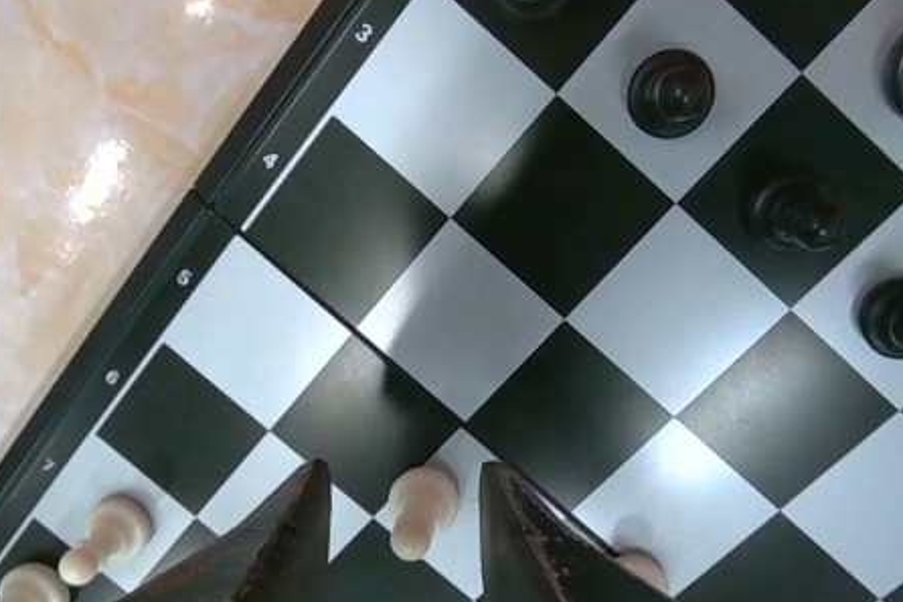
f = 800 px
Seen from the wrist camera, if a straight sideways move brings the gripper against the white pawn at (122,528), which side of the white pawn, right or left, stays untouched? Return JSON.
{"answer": "left"}
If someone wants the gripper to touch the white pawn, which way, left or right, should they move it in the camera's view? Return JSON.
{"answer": "left"}
